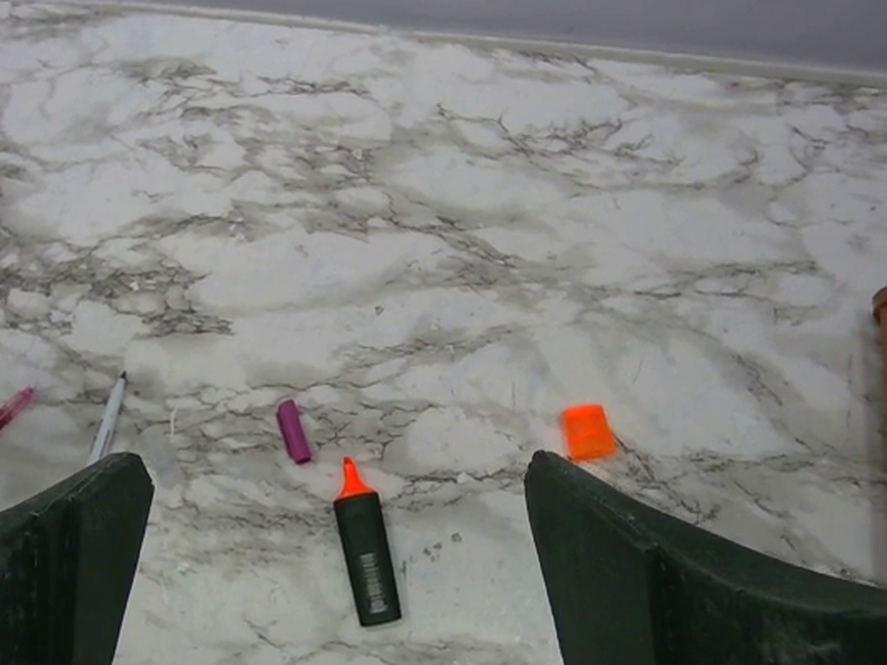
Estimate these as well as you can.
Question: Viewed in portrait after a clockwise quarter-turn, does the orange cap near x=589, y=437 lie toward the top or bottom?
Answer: bottom

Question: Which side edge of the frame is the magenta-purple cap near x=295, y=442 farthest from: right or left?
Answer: right

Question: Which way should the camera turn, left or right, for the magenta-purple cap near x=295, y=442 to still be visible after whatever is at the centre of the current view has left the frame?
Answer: left

